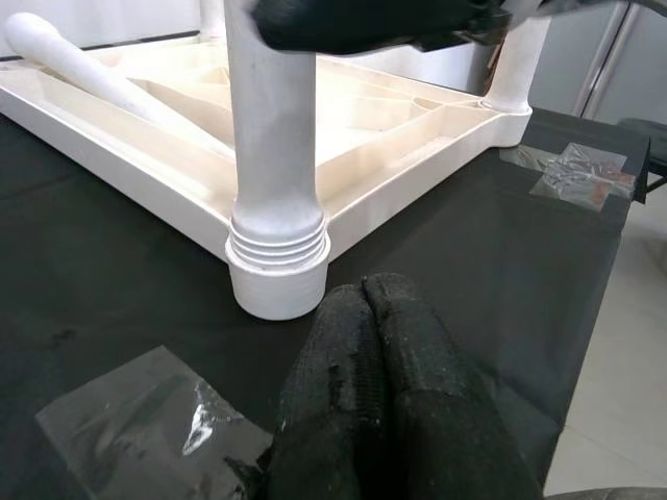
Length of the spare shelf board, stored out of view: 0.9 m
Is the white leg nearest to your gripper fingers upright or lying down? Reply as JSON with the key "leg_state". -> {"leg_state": "upright"}
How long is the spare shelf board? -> The spare shelf board is 0.9 m long.
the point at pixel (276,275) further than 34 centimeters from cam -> no
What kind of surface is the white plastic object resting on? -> It is resting on a flat, black-covered table.
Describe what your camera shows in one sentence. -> An upside-down-looking white plastic frame with round white legs rests on a black surface, with black gripper fingers in front of it and pieces of clear tape stuck to the surface.
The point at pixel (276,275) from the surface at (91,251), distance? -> 14.0 centimeters
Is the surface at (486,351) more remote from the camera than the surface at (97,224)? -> no
